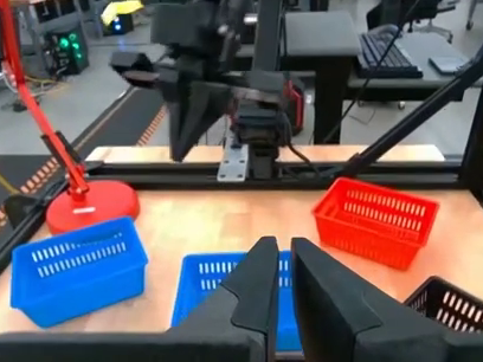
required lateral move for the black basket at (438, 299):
right
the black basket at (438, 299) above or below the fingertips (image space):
below
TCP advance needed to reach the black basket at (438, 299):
26.3 cm
